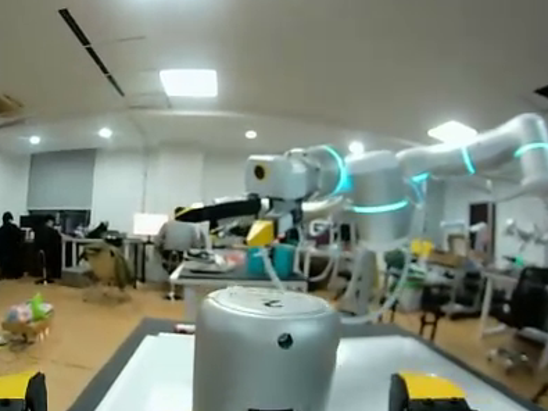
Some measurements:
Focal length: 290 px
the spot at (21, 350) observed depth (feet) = 4.5
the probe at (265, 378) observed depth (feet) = 0.2
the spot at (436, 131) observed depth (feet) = 12.7
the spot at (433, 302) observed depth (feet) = 12.0
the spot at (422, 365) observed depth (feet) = 1.4
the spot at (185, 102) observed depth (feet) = 11.6
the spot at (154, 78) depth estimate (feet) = 9.3
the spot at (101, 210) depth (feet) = 14.6
